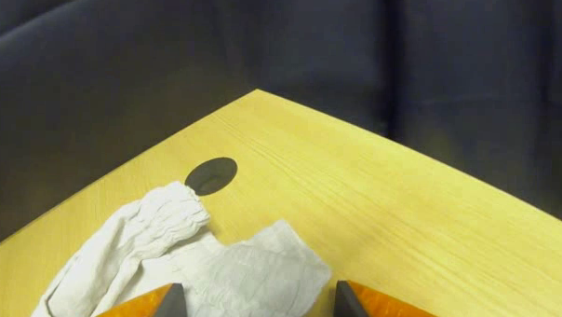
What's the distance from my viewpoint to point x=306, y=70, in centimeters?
40.7 cm

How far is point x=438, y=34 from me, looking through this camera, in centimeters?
32.7 cm

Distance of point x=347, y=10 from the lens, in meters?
0.352 m

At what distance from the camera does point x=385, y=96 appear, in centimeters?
44.6 cm

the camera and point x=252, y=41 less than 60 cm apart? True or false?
true

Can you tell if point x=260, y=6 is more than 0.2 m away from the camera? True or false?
true

